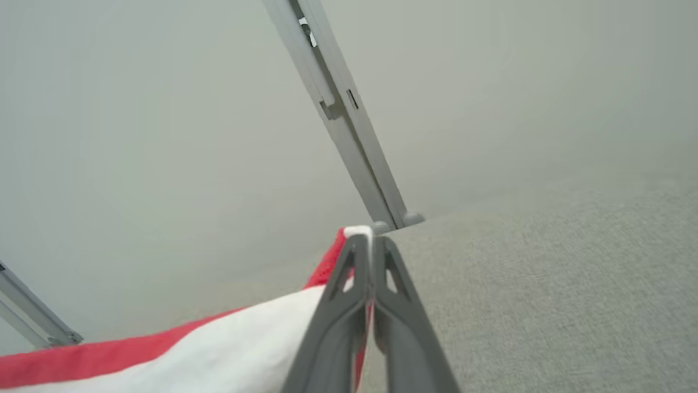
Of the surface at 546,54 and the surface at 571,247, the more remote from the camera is the surface at 546,54.
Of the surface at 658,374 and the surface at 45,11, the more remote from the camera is the surface at 45,11.
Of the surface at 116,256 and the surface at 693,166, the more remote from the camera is the surface at 116,256.
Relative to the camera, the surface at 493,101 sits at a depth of 0.611 metres.
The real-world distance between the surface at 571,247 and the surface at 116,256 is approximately 0.960 metres.
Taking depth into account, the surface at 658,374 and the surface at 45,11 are 0.936 metres apart.
